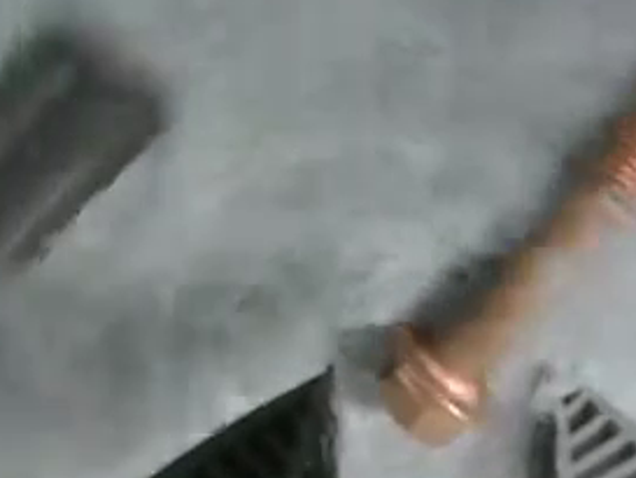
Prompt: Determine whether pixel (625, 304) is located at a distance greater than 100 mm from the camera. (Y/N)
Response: Y.

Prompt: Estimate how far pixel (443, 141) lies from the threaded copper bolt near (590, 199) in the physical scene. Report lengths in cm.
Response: Approximately 2.4 cm.

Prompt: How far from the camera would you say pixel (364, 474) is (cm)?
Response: Approximately 18.1 cm.

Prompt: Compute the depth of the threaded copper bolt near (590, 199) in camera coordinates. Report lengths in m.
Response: Approximately 0.153 m.

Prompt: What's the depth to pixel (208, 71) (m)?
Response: Approximately 0.146 m.

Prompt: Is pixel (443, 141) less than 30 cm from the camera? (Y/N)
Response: Y.

